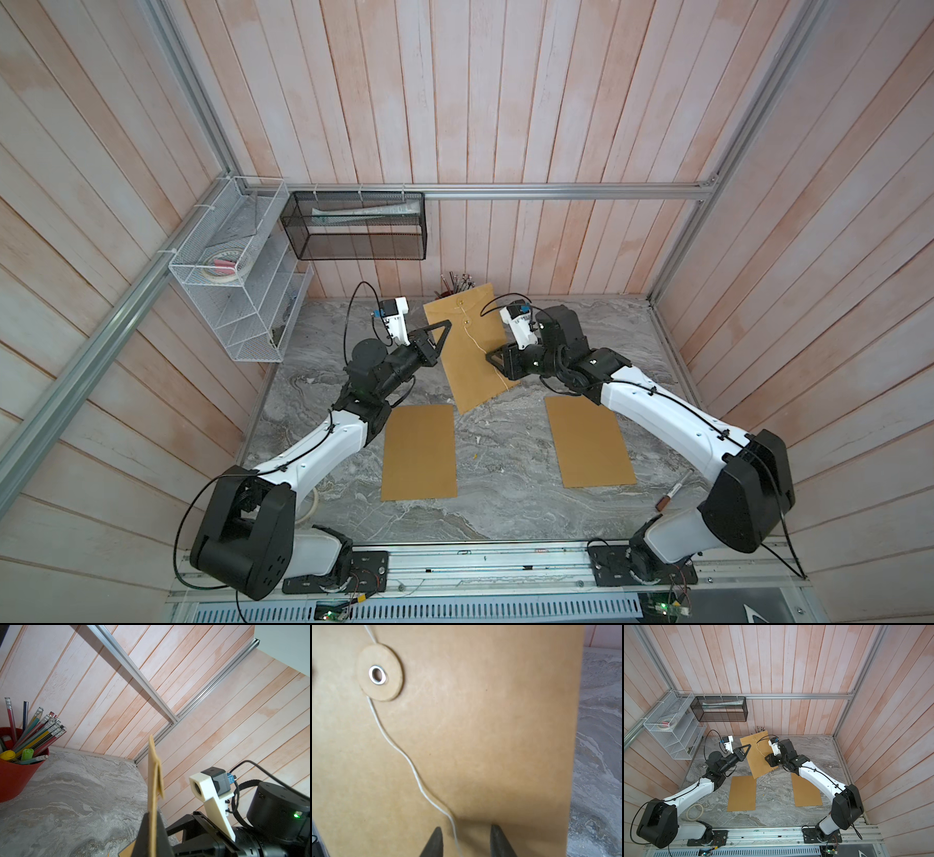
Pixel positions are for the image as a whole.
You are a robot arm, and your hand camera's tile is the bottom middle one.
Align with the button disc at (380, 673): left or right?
I'd say left.
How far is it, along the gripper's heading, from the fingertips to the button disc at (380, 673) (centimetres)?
I'd say 2.2 centimetres.
